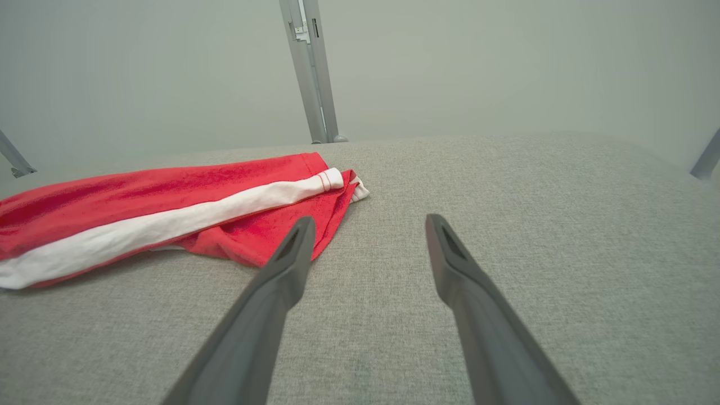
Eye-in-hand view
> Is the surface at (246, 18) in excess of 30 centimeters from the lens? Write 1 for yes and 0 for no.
1
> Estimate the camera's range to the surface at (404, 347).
15.9 centimeters.
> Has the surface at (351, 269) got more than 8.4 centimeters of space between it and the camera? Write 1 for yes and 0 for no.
1
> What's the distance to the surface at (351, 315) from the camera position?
It's 17.6 centimeters away.
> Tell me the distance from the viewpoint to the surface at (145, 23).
Its depth is about 58.9 centimeters.
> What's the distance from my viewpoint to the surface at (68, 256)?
Somewhere near 20.6 centimeters.
